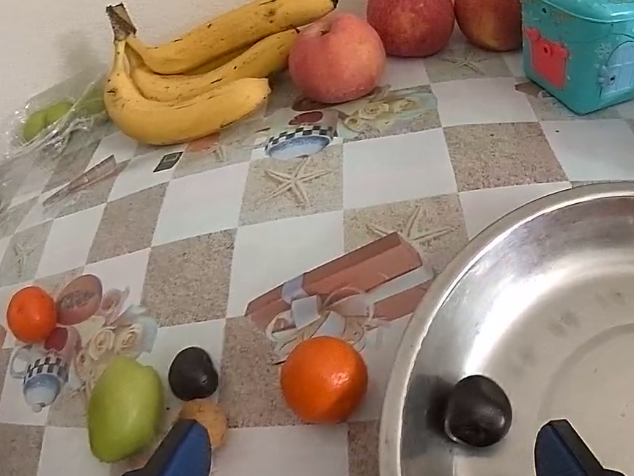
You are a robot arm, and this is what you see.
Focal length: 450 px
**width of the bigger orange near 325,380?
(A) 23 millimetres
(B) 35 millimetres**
(B)

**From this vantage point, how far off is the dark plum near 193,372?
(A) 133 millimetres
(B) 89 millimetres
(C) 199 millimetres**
(C)

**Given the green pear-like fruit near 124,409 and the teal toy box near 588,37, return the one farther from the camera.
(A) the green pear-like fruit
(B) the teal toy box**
(B)

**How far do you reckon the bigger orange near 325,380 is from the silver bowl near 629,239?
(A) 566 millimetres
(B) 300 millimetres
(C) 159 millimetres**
(C)

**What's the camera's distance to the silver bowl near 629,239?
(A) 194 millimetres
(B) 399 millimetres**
(A)

